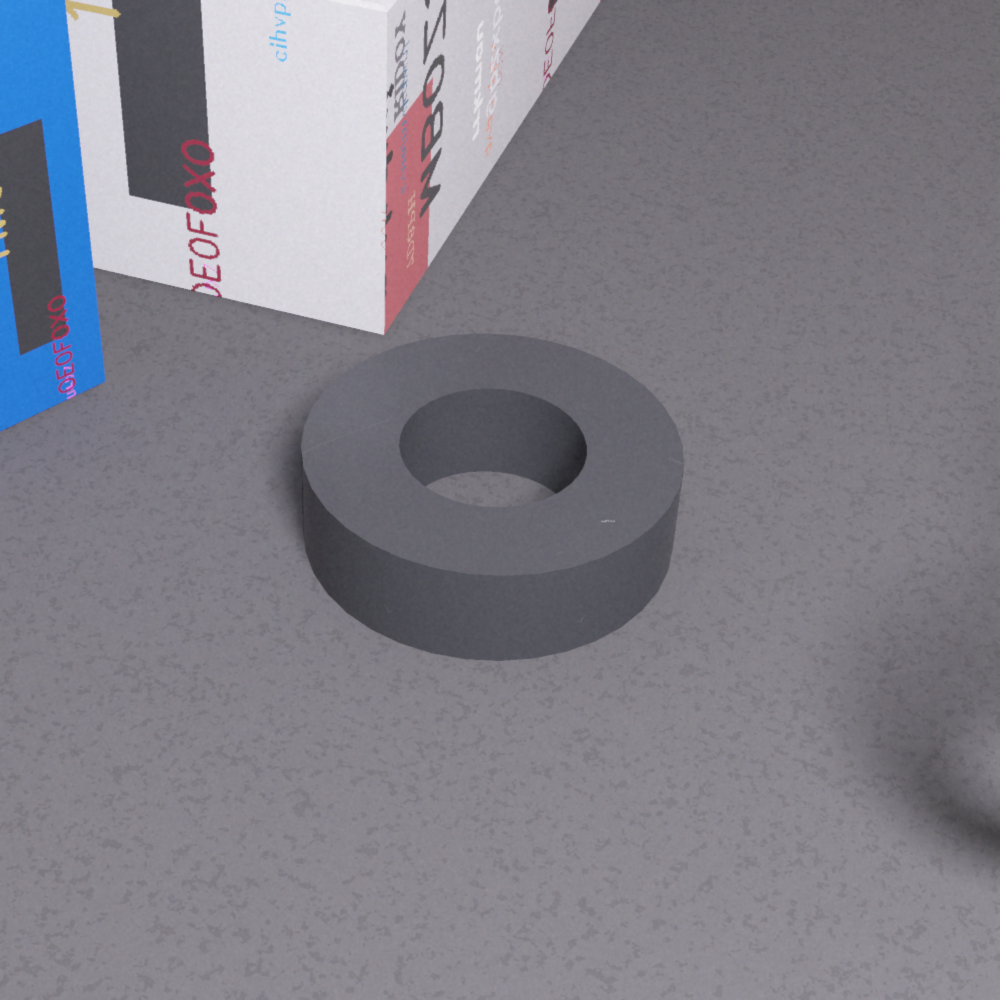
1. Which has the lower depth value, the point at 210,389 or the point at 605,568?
the point at 605,568
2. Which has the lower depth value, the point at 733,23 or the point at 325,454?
the point at 325,454
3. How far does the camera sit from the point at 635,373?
about 38.4 centimeters
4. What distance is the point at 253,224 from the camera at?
about 38.2 centimeters
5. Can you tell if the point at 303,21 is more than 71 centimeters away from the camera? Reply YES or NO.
NO
